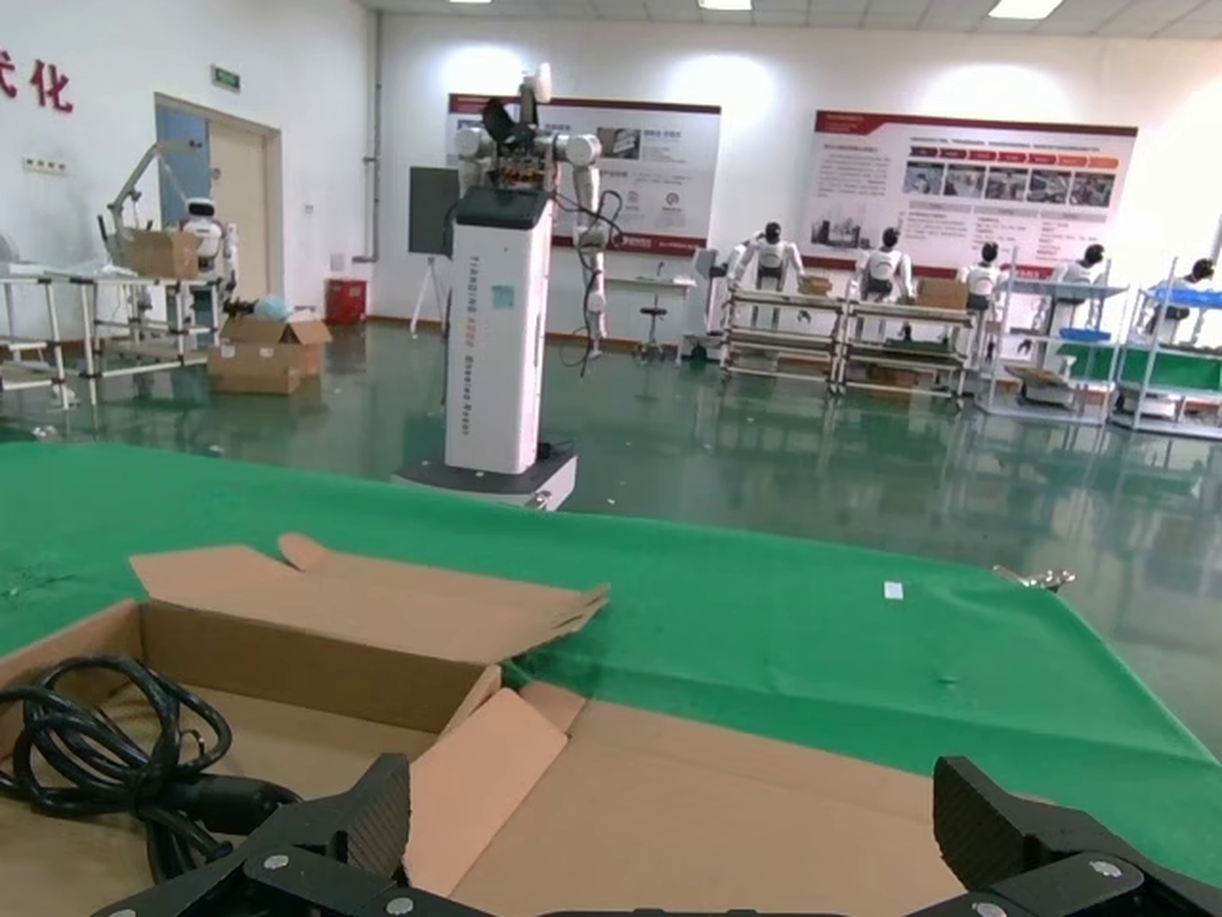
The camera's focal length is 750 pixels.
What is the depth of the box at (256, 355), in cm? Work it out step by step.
Physical size ≈ 70.3 cm
Endpoints: (209, 354), (321, 357)
Apparent size = √((321 - 209)² + (357 - 354)²) = 112 px
Depth = focal length · physical size / apparent size = 750 · 70.3 / 112 = 470.8 cm
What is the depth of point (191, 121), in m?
5.527
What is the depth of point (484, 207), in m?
2.461
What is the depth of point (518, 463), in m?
2.646
